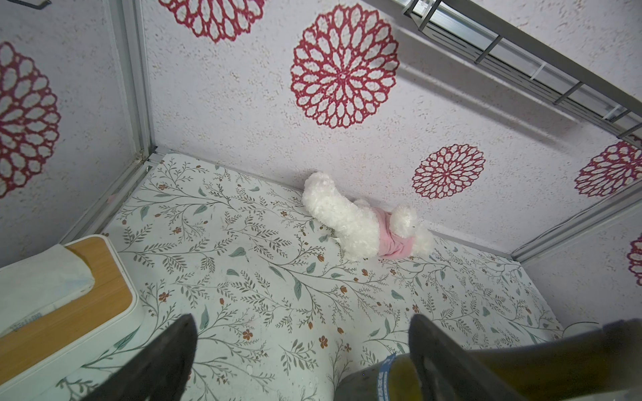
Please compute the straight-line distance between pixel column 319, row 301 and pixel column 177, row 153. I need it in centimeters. 43.8 centimeters
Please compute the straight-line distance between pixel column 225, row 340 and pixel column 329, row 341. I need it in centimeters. 16.6 centimeters
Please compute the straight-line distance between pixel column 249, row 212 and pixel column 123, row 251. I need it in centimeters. 21.8 centimeters
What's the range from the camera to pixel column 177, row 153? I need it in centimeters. 52.2 centimeters
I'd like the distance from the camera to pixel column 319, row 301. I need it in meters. 0.410 meters
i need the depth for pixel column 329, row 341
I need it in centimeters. 37.4 centimeters
